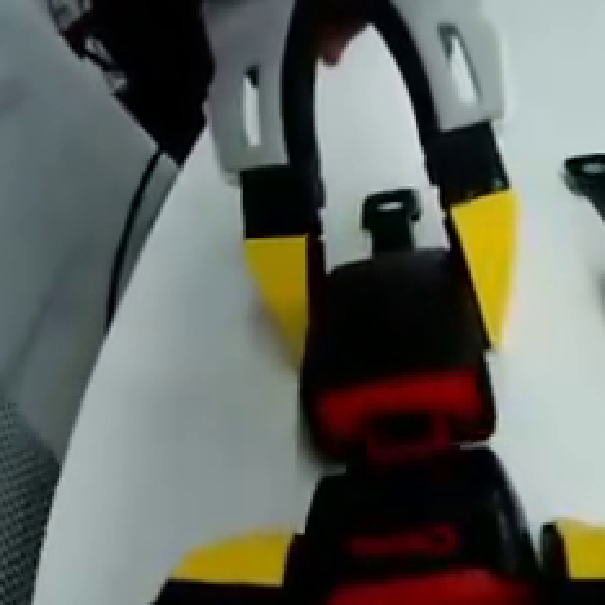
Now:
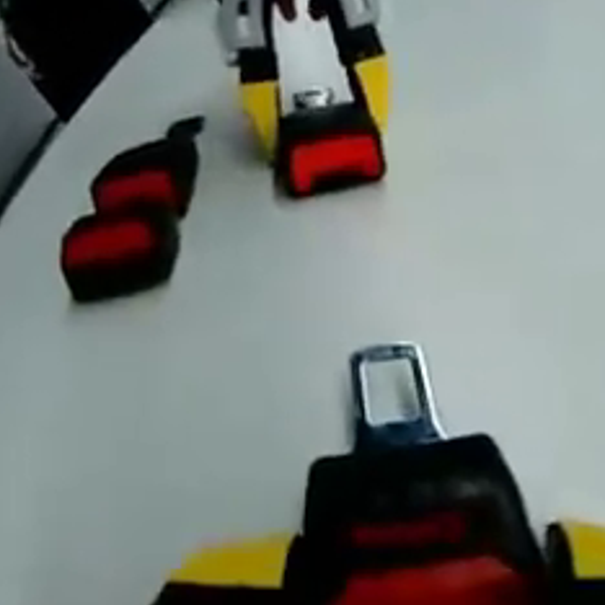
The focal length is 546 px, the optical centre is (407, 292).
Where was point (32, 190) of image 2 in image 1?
[144, 295]
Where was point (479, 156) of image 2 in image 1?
out of view
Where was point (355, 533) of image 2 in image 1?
on the gripper
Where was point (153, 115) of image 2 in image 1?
hidden
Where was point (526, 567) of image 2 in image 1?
on the gripper
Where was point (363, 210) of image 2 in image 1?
out of view
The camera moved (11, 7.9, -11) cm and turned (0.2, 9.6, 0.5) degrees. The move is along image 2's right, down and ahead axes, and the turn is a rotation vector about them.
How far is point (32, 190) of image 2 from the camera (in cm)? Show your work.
Match in image 1: (144, 295)
Lens distortion: too large to triangulate
Depth ≈ 32.8 cm
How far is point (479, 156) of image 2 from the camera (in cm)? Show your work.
Match in image 1: out of view, so can't triangulate
Depth ≈ 28.6 cm
